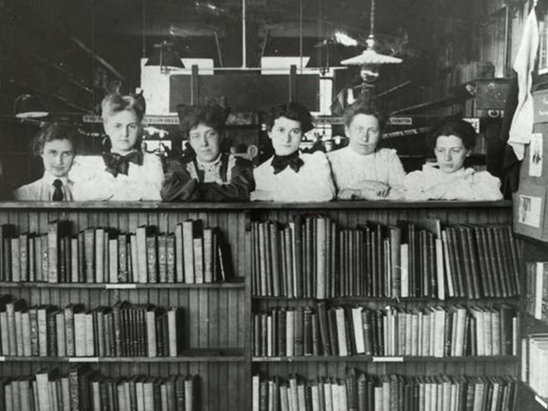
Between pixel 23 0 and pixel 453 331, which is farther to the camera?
pixel 23 0

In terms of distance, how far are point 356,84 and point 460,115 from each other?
2.29ft

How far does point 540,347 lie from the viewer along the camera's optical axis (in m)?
3.45

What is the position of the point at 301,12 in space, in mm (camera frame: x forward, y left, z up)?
(4436, -180, 1247)

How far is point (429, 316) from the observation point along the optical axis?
3.76 m

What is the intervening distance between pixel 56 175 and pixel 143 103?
2.24ft

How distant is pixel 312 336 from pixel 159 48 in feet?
6.70

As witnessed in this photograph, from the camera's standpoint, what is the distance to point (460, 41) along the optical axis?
4.86m

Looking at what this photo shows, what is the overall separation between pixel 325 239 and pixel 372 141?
0.76 meters

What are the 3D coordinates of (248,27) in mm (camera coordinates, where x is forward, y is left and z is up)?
(4649, 175, 1213)

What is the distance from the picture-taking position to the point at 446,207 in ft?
12.4

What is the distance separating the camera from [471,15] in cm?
467

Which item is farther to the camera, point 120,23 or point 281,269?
point 120,23

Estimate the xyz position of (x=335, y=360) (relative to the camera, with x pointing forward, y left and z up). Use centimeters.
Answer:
(370, -33, -84)

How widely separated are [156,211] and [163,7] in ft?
4.80

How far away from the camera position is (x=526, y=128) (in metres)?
3.56

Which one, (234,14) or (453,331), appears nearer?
(453,331)

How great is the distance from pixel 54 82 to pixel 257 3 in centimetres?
141

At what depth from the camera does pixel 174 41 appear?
4400 millimetres

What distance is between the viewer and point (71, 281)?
371 centimetres

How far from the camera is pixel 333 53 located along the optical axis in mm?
4464
